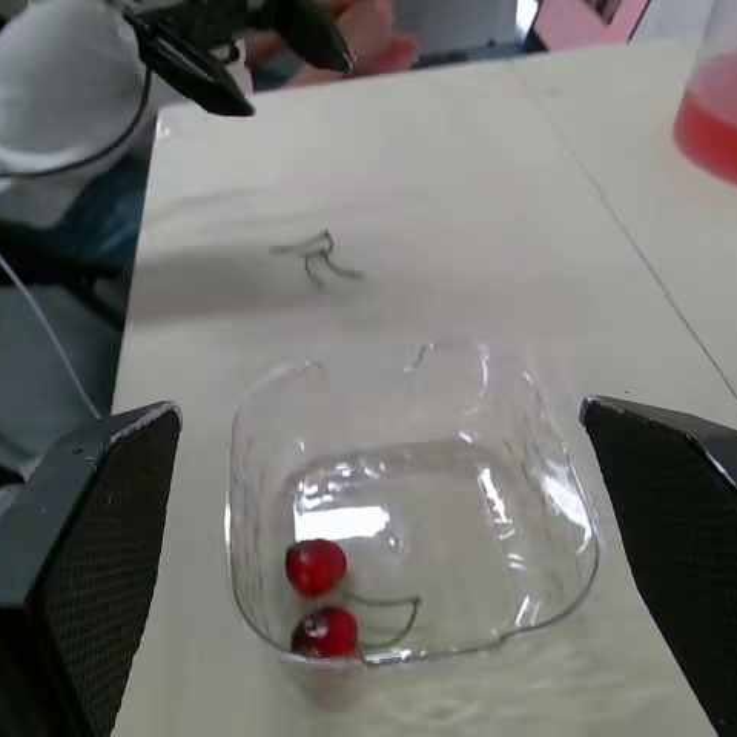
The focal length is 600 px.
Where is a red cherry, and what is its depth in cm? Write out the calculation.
Location: (315, 561)
Edges: (286, 568), (346, 568)
Apparent span = 346 - 286 = 60 px
Real span ≈ 3.0 cm
Distance from the camera = focal length · real span / apparent span = 600 · 3.0 / 60 = 30.0 cm
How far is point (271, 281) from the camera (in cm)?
46.7
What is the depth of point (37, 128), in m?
0.849
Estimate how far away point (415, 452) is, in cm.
35.7
